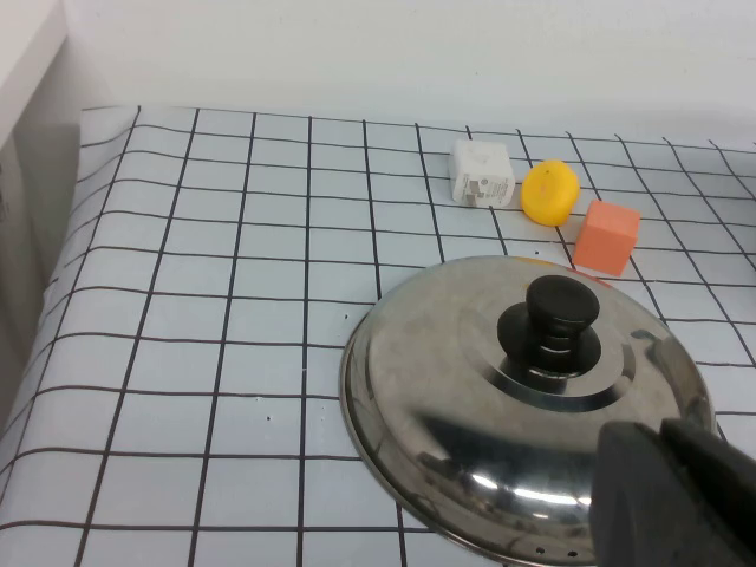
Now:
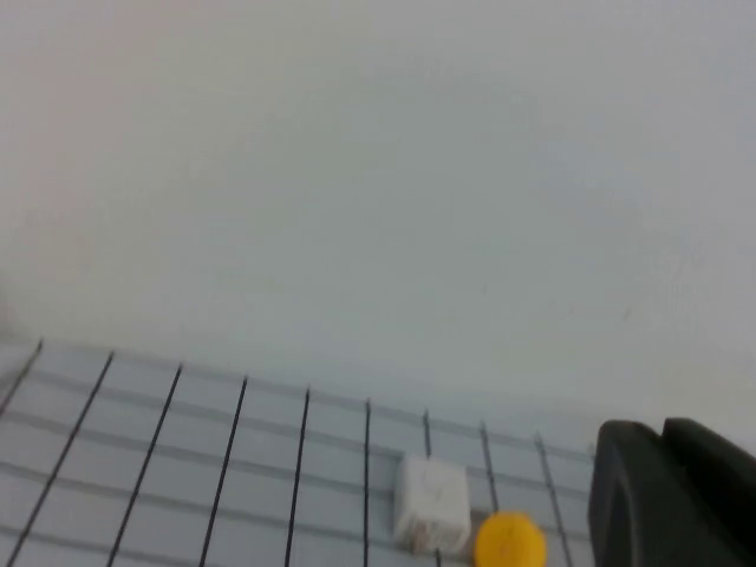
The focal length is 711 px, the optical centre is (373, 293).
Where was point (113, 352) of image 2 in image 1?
[198, 108]
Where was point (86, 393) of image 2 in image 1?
[187, 133]
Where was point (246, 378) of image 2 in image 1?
[310, 116]
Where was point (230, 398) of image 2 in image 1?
[301, 130]
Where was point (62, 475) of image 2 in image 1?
[185, 184]
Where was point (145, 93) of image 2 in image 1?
out of view
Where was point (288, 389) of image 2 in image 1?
[347, 120]
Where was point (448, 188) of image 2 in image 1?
out of view
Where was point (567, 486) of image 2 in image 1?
[595, 161]
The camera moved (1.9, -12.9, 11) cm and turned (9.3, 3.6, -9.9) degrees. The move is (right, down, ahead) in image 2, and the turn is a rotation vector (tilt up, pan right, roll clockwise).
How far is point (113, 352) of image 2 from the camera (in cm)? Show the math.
Same point in image 1: (198, 108)
Lens distortion: small
Corrected for the turn = (198, 108) rotated by (-9.3, -3.6, 9.9) degrees = (181, 194)
Disparity in y = 194 - 352 = -158 px
Pixels from centre = 194 - 293 = -99 px
Depth = (focal length × move down - pixels from centre × move ahead) / disparity = (711 × (-12.9) - (-99) × 11) / (-158) = (-9171.9 - (-1089)) / (-158) = -8082.9 / (-158) = 51.2 cm
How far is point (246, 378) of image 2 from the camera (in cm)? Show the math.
Same point in image 1: (310, 116)
Lens distortion: small
Corrected for the turn = (310, 116) rotated by (-9.3, -3.6, 9.9) degrees = (288, 222)
Disparity in y = 222 - 378 = -156 px
Pixels from centre = 222 - 293 = -71 px
Depth = (focal length × move down - pixels from centre × move ahead) / disparity = (711 × (-12.9) - (-71) × 11) / (-156) = (-9171.9 - (-781)) / (-156) = -8390.9 / (-156) = 53.8 cm
